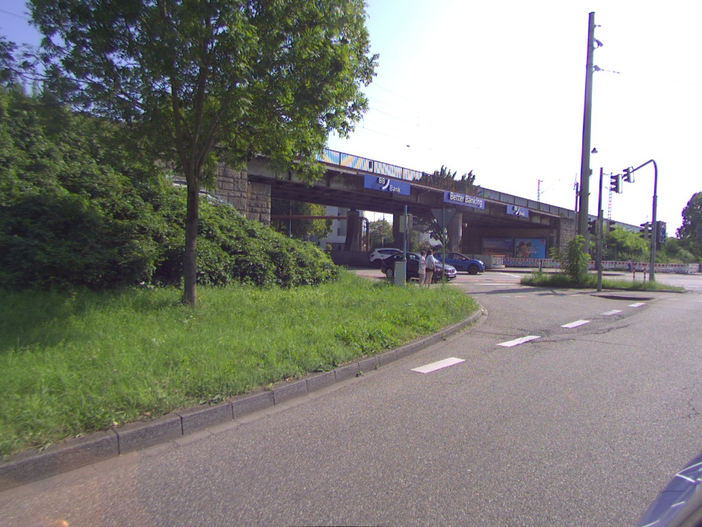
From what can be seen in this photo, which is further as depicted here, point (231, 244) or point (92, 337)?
point (231, 244)

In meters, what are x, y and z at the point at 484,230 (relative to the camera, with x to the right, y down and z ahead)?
(16.83, -3.98, 55.32)

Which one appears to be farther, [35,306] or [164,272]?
[164,272]

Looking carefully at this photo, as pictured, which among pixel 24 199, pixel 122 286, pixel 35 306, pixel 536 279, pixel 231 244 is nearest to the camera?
pixel 35 306

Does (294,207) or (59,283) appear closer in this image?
(59,283)

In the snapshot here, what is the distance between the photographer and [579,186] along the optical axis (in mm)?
20509

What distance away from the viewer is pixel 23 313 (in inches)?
248

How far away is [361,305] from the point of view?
9.84 meters

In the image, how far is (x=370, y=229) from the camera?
6185cm

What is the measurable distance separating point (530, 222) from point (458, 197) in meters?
21.2

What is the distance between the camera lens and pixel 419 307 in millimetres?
9716

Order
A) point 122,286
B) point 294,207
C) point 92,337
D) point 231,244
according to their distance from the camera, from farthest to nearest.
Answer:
1. point 294,207
2. point 231,244
3. point 122,286
4. point 92,337

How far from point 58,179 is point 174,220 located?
3.30 m

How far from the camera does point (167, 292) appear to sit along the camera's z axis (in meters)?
8.68

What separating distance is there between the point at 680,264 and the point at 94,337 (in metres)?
61.7

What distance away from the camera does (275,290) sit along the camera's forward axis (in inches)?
418

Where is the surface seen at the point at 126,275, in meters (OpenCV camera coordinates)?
(-4.65, 0.24, 8.90)

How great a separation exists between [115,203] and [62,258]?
338 cm

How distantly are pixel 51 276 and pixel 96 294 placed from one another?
2.57 ft

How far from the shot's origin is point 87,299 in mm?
7429

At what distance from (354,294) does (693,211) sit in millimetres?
77793

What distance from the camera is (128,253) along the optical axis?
30.1 feet

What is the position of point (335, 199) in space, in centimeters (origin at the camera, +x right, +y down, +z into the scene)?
(-135, -536, 3756)
